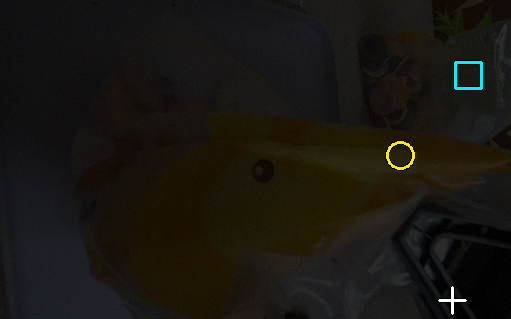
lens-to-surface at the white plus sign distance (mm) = 127
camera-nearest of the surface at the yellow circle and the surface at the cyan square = surface at the yellow circle
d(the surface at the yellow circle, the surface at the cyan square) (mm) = 299
